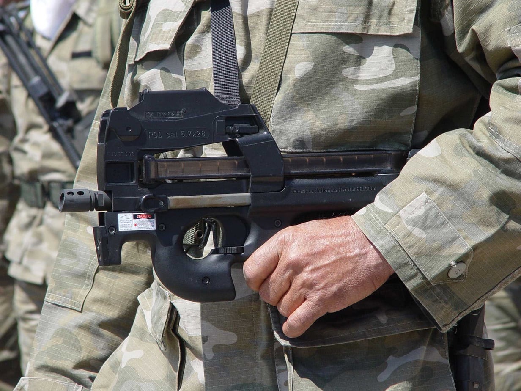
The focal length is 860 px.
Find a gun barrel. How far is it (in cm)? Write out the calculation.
Location: (83, 200)
Opposite edges: (59, 200), (111, 201)
Span in pixels = √((111 − 59)² + (201 − 200)²) = 52 px
Real span ≈ 5.1 cm
Depth = focal length × real span ÷ span in pixels = 860 × 5.1 ÷ 52 = 84.3 cm
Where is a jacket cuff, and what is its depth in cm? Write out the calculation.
Location: (422, 255)
Opposite edges: (373, 203), (463, 314)
Span in pixels = √((463 − 373)² + (314 − 203)²) = 143 px
Real span ≈ 13.4 cm
Depth = focal length × real span ÷ span in pixels = 860 × 13.4 ÷ 143 = 80.6 cm
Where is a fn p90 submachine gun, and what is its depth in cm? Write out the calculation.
Location: (210, 188)
Opposite edges: (62, 193), (398, 172)
Span in pixels = √((398 − 62)² + (193 − 172)²) = 337 px
Real span ≈ 33.6 cm
Depth = focal length × real span ÷ span in pixels = 860 × 33.6 ÷ 337 = 85.7 cm
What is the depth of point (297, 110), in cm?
88.4
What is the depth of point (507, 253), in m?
0.820
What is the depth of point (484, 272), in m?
0.822
